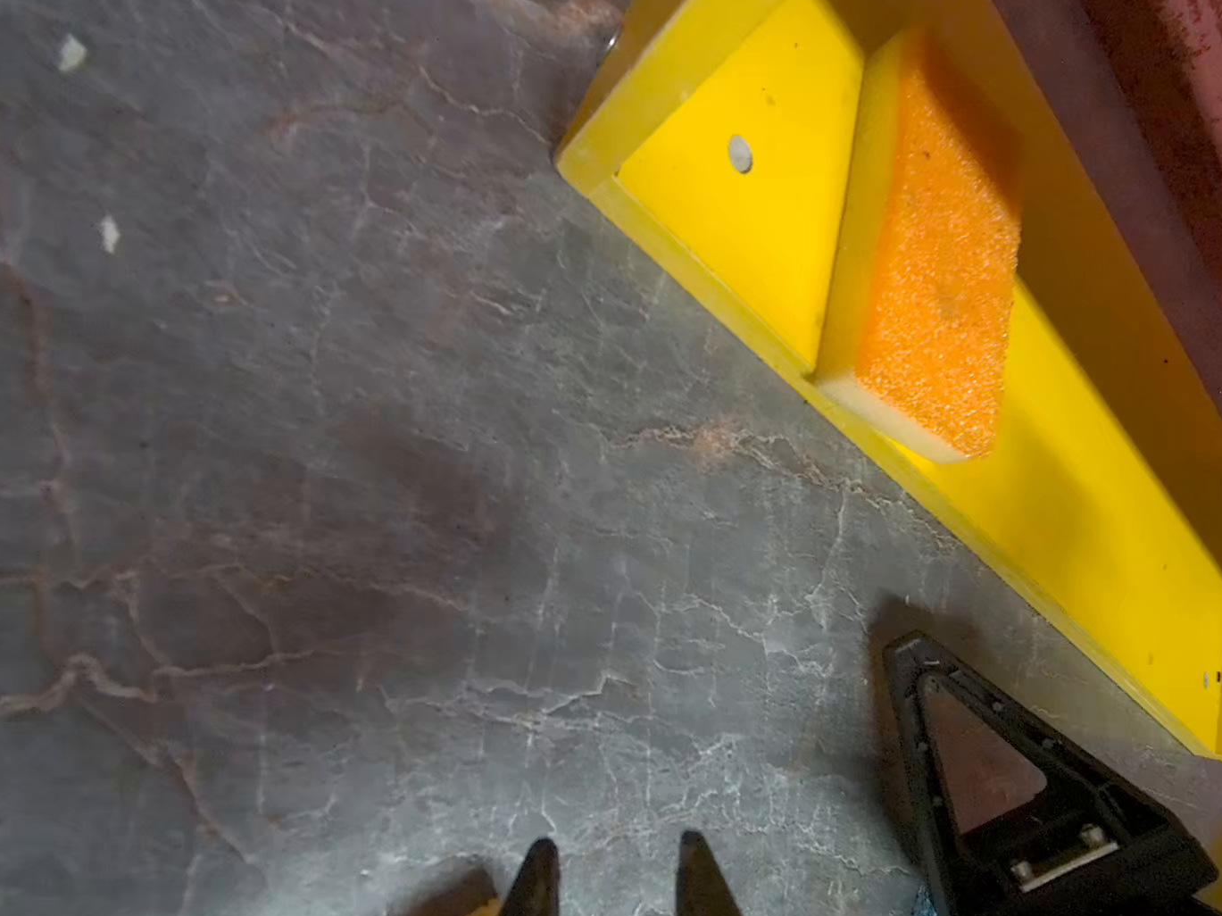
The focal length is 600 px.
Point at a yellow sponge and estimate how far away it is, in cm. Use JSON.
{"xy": [919, 299], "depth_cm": 18.6}
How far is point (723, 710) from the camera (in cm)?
18.0
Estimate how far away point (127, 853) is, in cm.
10.6
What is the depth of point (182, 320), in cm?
11.3
